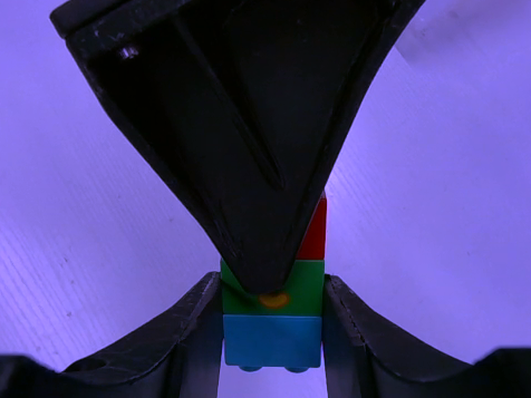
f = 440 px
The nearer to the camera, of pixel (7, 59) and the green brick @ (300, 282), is the green brick @ (300, 282).
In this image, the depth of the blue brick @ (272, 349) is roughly 5.4 inches.
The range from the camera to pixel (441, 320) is 11.3 inches.
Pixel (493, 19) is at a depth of 13.9 inches.
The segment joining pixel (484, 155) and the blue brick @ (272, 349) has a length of 10.0 inches.
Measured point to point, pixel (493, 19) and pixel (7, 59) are 14.7 inches apart.
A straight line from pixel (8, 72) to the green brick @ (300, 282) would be 11.7 inches long.
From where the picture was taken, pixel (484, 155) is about 12.6 inches away.
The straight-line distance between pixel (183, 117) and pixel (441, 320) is 9.8 inches.
